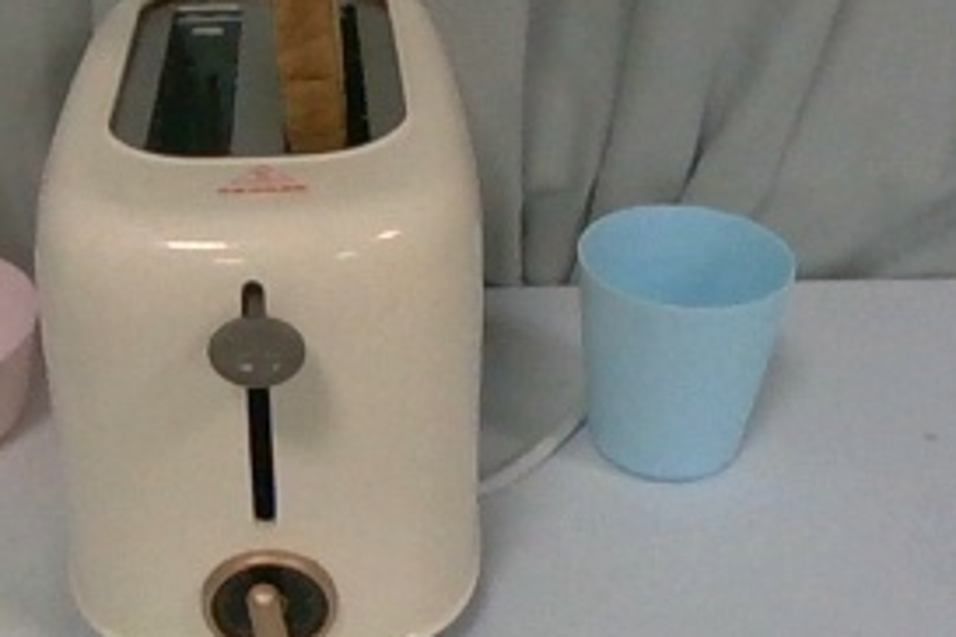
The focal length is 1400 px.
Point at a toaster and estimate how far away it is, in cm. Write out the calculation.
Position in the image: (257, 306)
Opposite edges: (45, 327), (482, 316)
Size in pixels = √((482 - 45)² + (327 - 316)²) = 437 px
Physical size ≈ 12.2 cm
Depth = focal length × physical size / size in pixels = 1400 × 12.2 / 437 = 39.1 cm
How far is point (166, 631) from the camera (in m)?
0.419
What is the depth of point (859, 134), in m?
0.579
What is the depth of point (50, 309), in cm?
38.9
